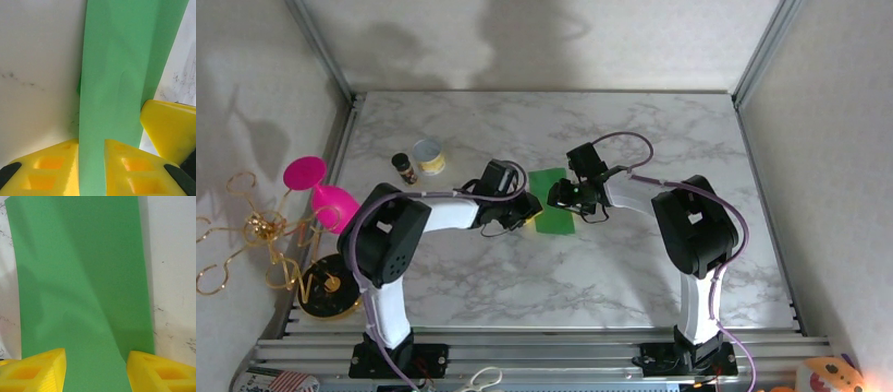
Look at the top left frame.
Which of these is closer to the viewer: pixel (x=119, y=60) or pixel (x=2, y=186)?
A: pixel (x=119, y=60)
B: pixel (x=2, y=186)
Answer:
B
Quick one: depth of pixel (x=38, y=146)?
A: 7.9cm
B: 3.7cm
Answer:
A
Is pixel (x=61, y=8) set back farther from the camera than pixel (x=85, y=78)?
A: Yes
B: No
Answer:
B
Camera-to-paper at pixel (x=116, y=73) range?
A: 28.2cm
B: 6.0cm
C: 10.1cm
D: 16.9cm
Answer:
C
